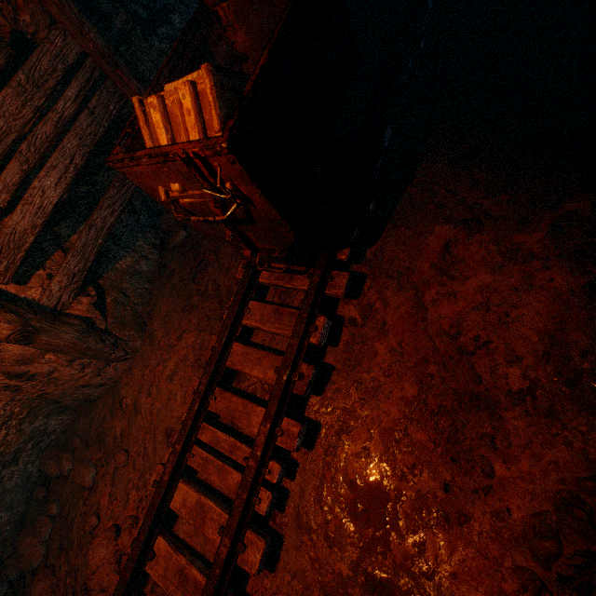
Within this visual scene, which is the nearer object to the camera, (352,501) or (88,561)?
(352,501)

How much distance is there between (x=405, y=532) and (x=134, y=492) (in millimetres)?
2395

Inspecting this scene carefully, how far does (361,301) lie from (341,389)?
776mm

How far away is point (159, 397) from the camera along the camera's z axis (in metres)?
3.12

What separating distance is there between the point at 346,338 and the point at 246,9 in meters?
2.55

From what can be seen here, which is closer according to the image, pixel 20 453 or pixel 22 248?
pixel 22 248

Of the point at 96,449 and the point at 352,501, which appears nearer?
the point at 352,501

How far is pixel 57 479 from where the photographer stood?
3.39 metres

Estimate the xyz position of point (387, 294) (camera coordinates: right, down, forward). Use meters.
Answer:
(0.77, -0.03, 2.54)

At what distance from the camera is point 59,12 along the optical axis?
256 centimetres

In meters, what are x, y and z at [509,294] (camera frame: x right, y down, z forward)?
(1.48, -0.02, 2.08)

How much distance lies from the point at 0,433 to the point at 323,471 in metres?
3.51

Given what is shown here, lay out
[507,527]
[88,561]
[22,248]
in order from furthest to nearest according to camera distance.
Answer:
[22,248]
[88,561]
[507,527]

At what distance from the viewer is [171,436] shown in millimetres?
2883

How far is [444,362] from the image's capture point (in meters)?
2.12

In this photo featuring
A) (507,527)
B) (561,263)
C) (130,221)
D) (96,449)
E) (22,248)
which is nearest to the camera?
(507,527)

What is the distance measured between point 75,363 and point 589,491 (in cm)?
420

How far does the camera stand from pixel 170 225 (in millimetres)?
4266

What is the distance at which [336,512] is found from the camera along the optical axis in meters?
2.02

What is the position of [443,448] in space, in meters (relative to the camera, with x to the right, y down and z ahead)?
(0.95, 0.98, 1.93)

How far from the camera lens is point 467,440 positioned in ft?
6.28

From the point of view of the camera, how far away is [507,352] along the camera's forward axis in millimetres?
2004

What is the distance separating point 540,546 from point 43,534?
4.25m
